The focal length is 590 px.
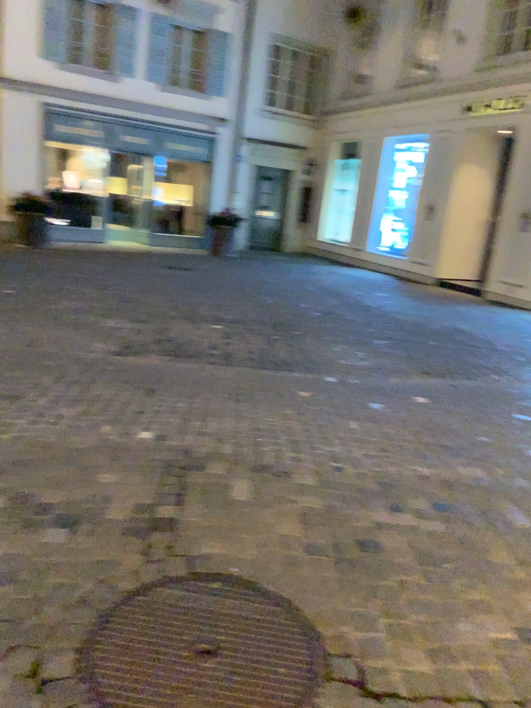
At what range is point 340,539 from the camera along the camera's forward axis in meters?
2.41

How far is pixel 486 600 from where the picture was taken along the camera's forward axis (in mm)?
2131

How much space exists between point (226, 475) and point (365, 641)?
114 centimetres

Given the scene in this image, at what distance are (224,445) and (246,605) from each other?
125 centimetres

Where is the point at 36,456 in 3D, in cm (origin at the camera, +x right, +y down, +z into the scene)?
(-109, 53, 281)

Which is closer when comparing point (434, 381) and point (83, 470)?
point (83, 470)

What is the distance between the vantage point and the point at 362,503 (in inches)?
106

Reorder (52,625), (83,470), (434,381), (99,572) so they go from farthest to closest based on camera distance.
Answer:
1. (434,381)
2. (83,470)
3. (99,572)
4. (52,625)

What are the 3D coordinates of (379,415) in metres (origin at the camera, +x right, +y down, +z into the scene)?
(0.75, 0.45, 3.88)

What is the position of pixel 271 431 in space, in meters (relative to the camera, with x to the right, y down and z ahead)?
(0.04, 0.50, 3.43)

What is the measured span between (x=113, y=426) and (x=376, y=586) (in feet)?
5.73

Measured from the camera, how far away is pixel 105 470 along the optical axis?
2.77 metres

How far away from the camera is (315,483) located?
112 inches

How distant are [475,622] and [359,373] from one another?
9.62ft

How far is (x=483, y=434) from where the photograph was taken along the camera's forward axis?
3734mm

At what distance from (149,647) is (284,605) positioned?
0.48 m

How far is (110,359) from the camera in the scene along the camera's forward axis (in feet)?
14.9

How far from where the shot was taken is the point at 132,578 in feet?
6.78

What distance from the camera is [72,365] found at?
4.29 metres

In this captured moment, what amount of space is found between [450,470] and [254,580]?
1475mm

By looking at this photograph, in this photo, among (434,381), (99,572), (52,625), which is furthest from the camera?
(434,381)

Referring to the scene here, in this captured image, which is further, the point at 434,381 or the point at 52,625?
the point at 434,381
